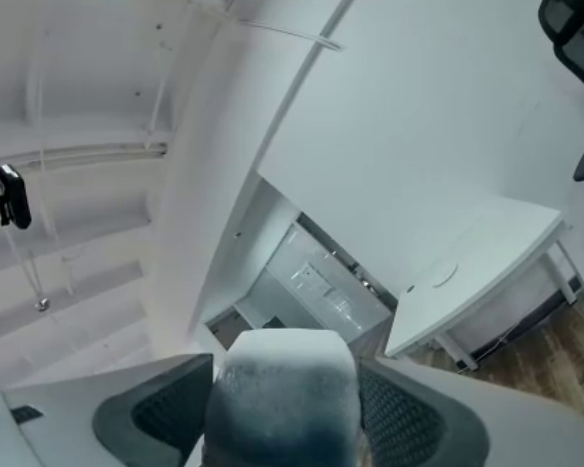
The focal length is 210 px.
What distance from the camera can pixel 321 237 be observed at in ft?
12.870

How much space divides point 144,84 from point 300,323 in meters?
5.017

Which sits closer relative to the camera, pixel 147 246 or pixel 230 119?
pixel 230 119

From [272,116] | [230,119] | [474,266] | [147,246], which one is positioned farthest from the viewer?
[147,246]

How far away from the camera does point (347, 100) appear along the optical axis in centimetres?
122.4

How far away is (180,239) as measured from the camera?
8.425 ft

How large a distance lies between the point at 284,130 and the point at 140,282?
428.6 centimetres

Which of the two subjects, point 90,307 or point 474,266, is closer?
point 474,266

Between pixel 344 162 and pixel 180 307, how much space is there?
129.77 inches

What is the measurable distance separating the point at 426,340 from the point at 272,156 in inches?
59.73

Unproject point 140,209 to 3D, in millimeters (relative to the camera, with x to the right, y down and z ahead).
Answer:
(-2289, -405, 2879)

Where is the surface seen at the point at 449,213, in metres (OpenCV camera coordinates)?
(0.890, -0.127, 1.078)

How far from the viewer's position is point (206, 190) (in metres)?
2.055

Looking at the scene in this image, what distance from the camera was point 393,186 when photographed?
47.90 inches

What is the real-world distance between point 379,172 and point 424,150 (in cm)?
28.9

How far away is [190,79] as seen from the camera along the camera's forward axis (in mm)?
1789

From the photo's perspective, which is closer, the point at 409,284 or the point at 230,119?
the point at 409,284

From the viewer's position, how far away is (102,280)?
10.241ft

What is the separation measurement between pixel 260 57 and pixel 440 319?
6.395 ft

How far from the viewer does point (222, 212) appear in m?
1.997

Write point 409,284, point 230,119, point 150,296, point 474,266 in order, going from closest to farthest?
point 474,266
point 409,284
point 230,119
point 150,296

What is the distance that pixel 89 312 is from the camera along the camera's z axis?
305.8 cm

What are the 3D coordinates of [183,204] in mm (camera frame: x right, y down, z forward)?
(-1253, -346, 2344)
